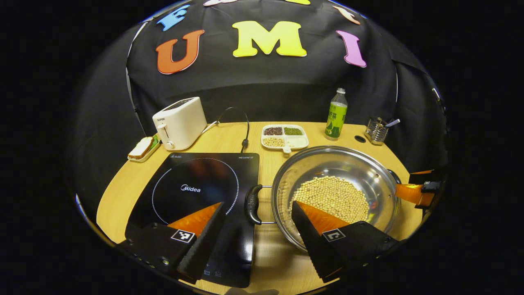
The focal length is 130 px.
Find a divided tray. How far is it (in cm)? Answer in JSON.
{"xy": [284, 137], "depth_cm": 44.1}
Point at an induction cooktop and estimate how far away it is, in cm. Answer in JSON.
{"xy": [196, 193], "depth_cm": 21.9}
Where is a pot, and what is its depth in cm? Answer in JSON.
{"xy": [334, 193], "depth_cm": 24.0}
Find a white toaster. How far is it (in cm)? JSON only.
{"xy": [179, 122], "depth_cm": 36.1}
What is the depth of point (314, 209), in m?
0.121
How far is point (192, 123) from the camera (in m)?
0.435
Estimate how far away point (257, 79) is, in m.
0.521
